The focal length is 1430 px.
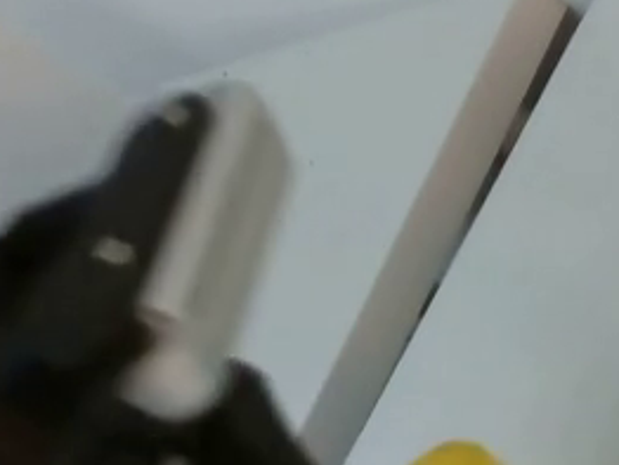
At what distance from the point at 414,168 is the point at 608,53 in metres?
0.16

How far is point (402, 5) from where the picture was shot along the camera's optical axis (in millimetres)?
962

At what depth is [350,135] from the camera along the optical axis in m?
0.93

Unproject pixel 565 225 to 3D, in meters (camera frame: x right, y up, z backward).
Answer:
(0.118, 0.004, -0.655)

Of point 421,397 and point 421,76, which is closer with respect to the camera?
point 421,397

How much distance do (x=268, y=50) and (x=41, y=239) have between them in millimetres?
829

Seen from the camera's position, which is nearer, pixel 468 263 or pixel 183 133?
pixel 183 133

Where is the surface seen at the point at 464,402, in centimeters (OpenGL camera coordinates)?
(7.0, -7.7, -64.5)

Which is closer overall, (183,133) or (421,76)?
(183,133)

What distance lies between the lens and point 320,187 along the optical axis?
93.1 cm

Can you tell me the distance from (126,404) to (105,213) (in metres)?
0.05

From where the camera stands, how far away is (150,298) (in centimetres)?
31.2

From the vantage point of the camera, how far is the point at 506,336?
2.113 ft

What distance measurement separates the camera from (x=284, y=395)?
0.81 m

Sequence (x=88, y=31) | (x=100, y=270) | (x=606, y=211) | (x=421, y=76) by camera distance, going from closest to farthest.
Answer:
(x=100, y=270)
(x=606, y=211)
(x=421, y=76)
(x=88, y=31)

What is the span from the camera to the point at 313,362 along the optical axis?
2.661 feet

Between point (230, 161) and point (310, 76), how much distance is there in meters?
0.72

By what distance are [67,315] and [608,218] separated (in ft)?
1.20

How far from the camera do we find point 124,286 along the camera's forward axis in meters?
0.31

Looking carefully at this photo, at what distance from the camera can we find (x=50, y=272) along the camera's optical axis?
1.061 ft

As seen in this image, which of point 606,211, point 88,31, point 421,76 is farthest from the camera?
point 88,31

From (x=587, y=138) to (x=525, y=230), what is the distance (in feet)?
0.17

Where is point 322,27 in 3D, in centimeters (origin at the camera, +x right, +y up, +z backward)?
(1.0, 15.0, -107.0)
